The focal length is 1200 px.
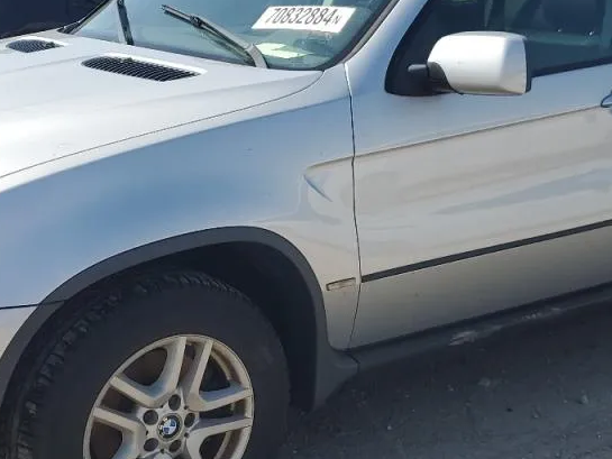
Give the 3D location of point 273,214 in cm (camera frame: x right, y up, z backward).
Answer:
(-9, 4, -334)

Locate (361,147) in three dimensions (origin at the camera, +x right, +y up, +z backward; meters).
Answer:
(0.16, 0.24, -3.52)

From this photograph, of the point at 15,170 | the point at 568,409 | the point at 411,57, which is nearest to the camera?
the point at 15,170

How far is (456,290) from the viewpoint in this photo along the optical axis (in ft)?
12.7

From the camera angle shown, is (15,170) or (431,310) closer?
(15,170)

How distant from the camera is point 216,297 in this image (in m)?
3.26

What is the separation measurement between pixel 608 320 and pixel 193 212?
285 centimetres

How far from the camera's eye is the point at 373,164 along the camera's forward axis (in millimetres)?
3550

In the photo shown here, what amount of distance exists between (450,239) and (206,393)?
95 cm

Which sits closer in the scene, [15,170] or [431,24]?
[15,170]

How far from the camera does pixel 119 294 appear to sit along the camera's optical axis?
314 centimetres

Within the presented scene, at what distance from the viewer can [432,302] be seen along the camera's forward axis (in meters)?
3.84

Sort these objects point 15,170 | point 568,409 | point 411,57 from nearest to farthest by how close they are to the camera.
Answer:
point 15,170
point 411,57
point 568,409

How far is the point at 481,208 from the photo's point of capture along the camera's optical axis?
3.82m

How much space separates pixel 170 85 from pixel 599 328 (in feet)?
8.60

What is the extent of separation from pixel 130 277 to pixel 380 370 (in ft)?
3.21

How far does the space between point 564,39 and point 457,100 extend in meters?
0.65

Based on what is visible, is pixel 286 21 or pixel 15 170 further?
pixel 286 21

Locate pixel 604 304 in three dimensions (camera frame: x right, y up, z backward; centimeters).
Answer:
(109, -27, -437)

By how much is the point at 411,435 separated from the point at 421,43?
1426 mm

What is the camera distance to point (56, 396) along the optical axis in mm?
3021

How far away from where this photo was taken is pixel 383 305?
370 centimetres

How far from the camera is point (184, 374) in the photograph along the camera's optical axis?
10.9ft
